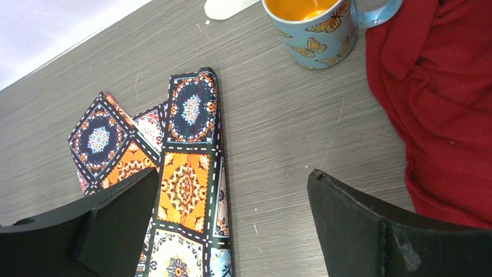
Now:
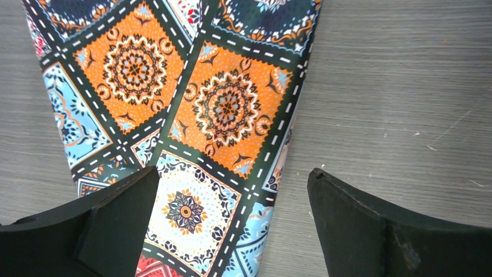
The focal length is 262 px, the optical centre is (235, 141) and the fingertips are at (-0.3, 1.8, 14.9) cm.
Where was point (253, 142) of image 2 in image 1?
[200, 205]
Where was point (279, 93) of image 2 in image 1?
[205, 169]
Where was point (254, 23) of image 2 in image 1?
[188, 133]
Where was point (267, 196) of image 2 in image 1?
[218, 241]
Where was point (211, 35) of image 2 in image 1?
[168, 148]
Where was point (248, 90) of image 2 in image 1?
[191, 174]
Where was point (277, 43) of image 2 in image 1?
[197, 140]
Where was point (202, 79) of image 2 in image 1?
[169, 175]
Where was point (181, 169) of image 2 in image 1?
[169, 239]
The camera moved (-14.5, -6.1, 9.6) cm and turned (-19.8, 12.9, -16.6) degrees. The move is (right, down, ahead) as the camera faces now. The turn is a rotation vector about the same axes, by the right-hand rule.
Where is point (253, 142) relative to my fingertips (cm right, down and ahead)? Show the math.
In image 1: (200, 205)
Lens distortion: small
Without the rotation = (200, 205) rotated by (19.8, -12.9, 16.6) degrees = (134, 93)
Disparity in x = 134 − 253 = -119 px
Pixels from centre = 134 − 235 = -101 px
Depth = (focal length × move right − pixels from centre × move ahead) ÷ disparity = (262 × (-14.5) − (-101) × 9.6) ÷ (-119) = (-3799 − (-969.6)) ÷ (-119) = -2829.4 ÷ (-119) = 23.8 cm
Right of the camera = (x − centre x) × depth ÷ focal length = (253 − 235) × 23.8 ÷ 262 = 1.6 cm
Down from the camera = (y − centre y) × depth ÷ focal length = (142 − 141) × 23.8 ÷ 262 = 0.1 cm
Offset = (right, down, depth) − fingertips = (1.6, 0.1, 23.8) − (-0.3, 1.8, 14.9) = (1.9, -1.7, 8.9) cm
Would the fingertips close on that exact spot? no
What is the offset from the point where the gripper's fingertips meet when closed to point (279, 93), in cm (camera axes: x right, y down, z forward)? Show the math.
In image 1: (205, 169)
Lens distortion: small
Without the rotation = (205, 169) rotated by (19.8, -12.9, 16.6) degrees = (147, 57)
Disparity in x = 147 − 279 = -132 px
Pixels from centre = 147 − 235 = -88 px
Depth = (focal length × move right − pixels from centre × move ahead) ÷ disparity = (262 × (-14.5) − (-88) × 9.6) ÷ (-132) = (-3799 − (-844.8)) ÷ (-132) = -2954.2 ÷ (-132) = 22.4 cm
Right of the camera = (x − centre x) × depth ÷ focal length = (279 − 235) × 22.4 ÷ 262 = 3.8 cm
Down from the camera = (y − centre y) × depth ÷ focal length = (93 − 141) × 22.4 ÷ 262 = -4.1 cm
Offset = (right, down, depth) − fingertips = (3.8, -4.1, 22.4) − (-0.3, 1.8, 14.9) = (4.1, -5.9, 7.5) cm
Would the fingertips close on that exact spot? no
